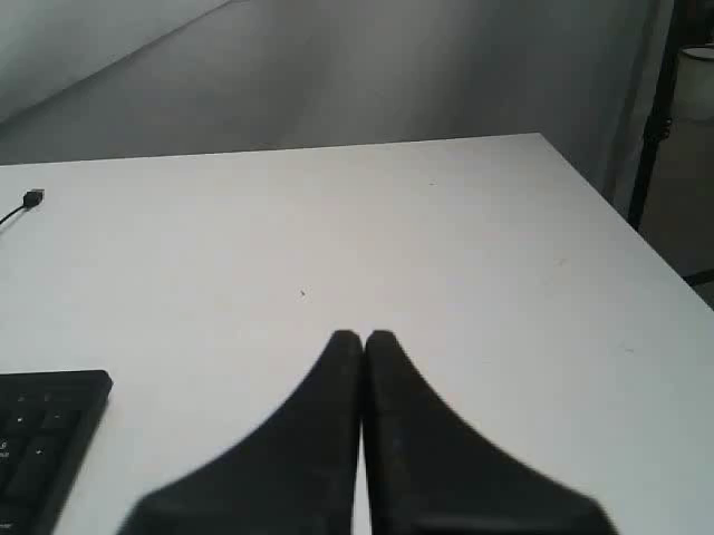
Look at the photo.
the keyboard seen at (50, 411) offset from the fingertips along pointing direction:
162 mm
claw alignment to the keyboard seen at (50, 411):
left 172 mm; down 124 mm
